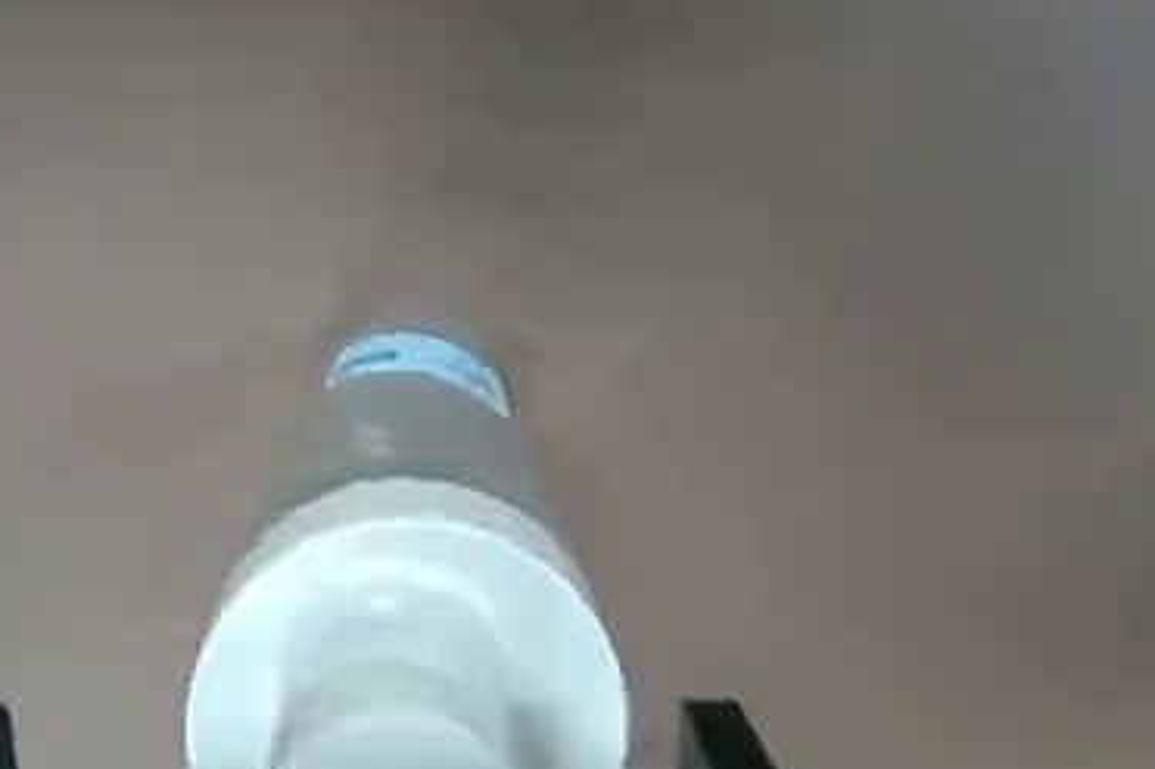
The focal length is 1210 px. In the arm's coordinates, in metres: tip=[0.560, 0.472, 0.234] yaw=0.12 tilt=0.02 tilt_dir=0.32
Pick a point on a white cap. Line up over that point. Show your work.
White cap: at (406, 714)
Where the gripper would land: (358, 720)
Gap right in the image: about 0.006 m
Gap up in the image: about 0.016 m
Image right, in the arm's axes = (cos(yaw), sin(yaw)) = (cos(0.12), sin(0.12)) = (0.993, 0.120)
Image up, in the arm's axes = (-sin(yaw), cos(yaw)) = (-0.120, 0.993)
Move = gap right * image right + gap up * image up = 0.006 * (0.993, 0.120) + 0.016 * (-0.120, 0.993) = (0.004, 0.017) m
Goal = tip + move = (0.560, 0.472) + (0.004, 0.017) = (0.564, 0.489) m
Distance to move = sqrt(0.004^2 + 0.017^2) = 0.017 m
Already lined up (within 0.02 m)? 0.017 < 0.02, so yes
